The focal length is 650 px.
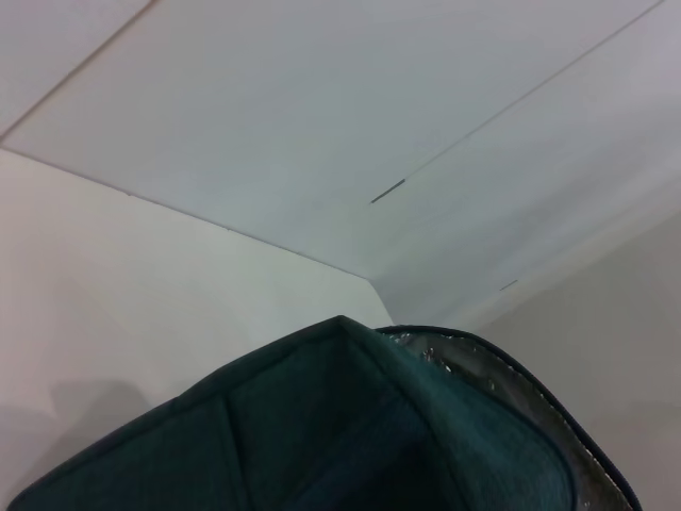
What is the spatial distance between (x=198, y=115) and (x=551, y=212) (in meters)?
0.71

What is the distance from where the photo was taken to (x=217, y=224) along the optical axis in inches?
22.62

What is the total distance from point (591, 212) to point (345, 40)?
80.4cm

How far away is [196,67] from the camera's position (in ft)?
1.29

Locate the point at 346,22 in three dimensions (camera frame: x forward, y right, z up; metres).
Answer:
(0.417, 0.008, 0.151)

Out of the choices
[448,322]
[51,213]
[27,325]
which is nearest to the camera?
[27,325]

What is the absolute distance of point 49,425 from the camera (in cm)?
30.3

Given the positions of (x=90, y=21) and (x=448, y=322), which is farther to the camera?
(x=448, y=322)

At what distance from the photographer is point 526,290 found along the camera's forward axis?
1477 mm

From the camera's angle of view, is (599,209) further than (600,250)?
No

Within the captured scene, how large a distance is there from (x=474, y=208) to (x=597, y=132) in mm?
169

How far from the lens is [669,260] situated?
150.7 centimetres

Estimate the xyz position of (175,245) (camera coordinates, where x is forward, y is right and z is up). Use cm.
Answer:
(49.6, -12.1, 1.0)

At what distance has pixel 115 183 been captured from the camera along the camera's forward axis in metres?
0.46

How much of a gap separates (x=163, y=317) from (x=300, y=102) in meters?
0.18

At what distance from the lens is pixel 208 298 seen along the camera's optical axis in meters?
0.50

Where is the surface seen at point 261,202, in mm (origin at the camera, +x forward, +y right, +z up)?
(574, -64, 49)

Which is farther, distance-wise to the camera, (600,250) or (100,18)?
(600,250)

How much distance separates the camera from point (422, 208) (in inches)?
29.54

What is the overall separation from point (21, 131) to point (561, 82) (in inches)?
18.85

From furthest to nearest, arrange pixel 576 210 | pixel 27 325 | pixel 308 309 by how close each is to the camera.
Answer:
1. pixel 576 210
2. pixel 308 309
3. pixel 27 325

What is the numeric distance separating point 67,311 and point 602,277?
4.722 feet

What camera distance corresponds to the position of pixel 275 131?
1.600ft
